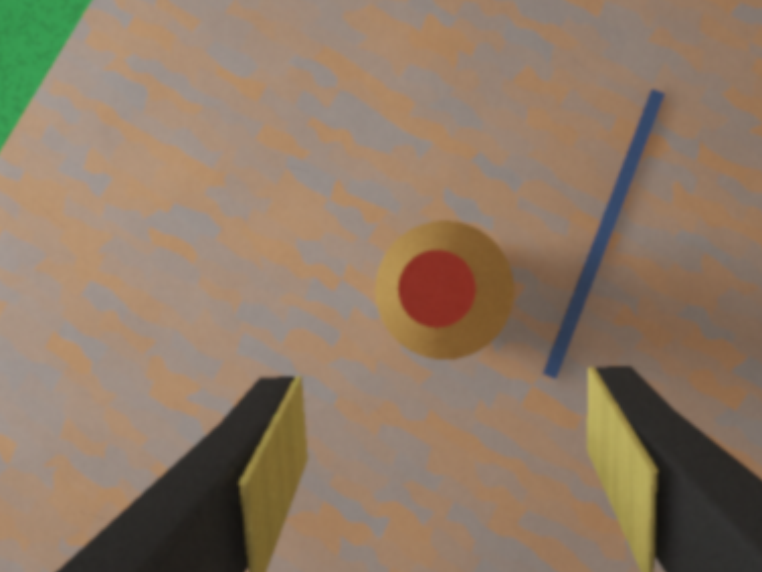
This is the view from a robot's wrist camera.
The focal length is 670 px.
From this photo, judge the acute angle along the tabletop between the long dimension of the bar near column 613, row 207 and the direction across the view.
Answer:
68°
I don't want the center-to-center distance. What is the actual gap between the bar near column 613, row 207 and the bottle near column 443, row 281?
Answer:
4 centimeters
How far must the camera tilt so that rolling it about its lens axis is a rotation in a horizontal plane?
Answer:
8°
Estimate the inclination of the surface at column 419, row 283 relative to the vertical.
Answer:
90°
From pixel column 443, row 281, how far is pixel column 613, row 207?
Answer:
22 centimeters
